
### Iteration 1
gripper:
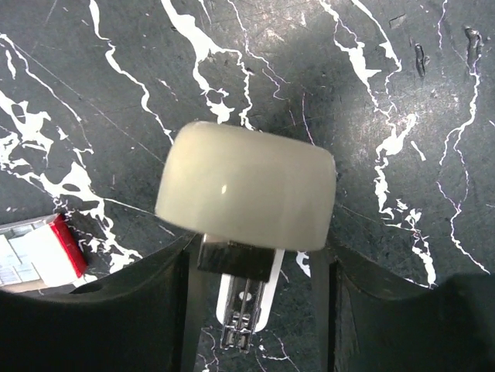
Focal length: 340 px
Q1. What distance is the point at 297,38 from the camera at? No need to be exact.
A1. 141 mm

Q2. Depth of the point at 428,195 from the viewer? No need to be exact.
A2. 156 mm

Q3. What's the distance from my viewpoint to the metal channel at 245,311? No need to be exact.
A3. 166 mm

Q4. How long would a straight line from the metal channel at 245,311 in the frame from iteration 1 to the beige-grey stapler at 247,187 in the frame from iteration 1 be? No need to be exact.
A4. 92 mm


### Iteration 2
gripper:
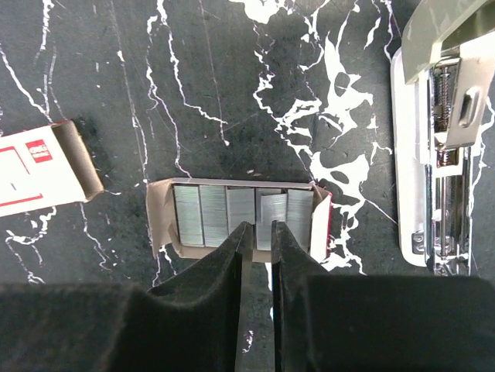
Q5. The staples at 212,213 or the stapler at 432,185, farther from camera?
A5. the staples

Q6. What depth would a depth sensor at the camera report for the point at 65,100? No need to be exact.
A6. 165 mm

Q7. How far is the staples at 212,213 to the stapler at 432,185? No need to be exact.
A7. 100 mm

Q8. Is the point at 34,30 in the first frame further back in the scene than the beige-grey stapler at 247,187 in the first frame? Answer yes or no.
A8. yes

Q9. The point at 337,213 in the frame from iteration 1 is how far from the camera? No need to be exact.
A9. 167 mm

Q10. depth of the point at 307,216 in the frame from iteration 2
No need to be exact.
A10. 158 mm

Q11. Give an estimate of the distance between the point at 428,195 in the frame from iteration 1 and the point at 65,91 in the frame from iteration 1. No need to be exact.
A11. 182 mm

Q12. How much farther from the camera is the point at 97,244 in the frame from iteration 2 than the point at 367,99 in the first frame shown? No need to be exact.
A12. 51 mm

